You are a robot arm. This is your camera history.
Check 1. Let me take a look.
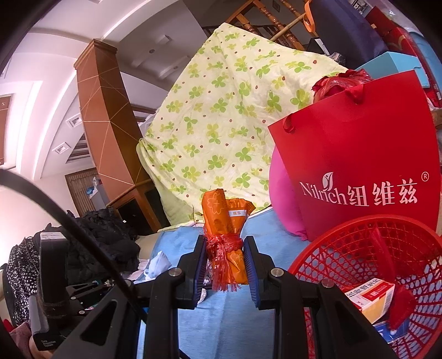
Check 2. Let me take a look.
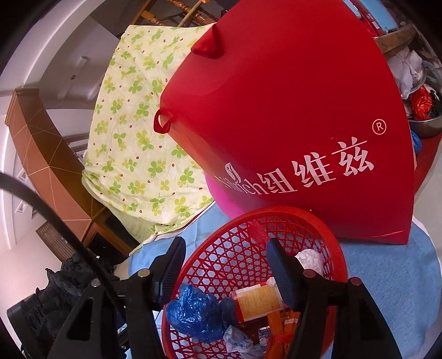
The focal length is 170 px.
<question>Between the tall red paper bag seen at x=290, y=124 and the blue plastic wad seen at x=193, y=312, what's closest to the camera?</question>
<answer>the tall red paper bag</answer>
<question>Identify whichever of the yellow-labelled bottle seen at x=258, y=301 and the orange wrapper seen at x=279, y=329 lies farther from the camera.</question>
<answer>the yellow-labelled bottle</answer>
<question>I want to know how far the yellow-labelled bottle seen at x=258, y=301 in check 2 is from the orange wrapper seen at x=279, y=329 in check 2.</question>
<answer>4.7 cm</answer>
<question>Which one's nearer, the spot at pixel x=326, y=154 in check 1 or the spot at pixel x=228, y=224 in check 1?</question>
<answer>the spot at pixel x=228, y=224 in check 1</answer>
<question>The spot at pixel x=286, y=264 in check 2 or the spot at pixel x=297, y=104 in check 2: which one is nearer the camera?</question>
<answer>the spot at pixel x=286, y=264 in check 2</answer>
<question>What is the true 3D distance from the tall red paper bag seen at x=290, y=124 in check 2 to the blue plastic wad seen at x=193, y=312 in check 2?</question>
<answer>21.6 cm</answer>
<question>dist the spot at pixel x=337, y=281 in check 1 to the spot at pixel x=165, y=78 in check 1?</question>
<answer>391.2 cm</answer>
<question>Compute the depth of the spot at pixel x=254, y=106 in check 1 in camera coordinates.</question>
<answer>75.1 cm</answer>
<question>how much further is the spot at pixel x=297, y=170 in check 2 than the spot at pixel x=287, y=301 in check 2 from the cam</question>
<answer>8.3 cm</answer>
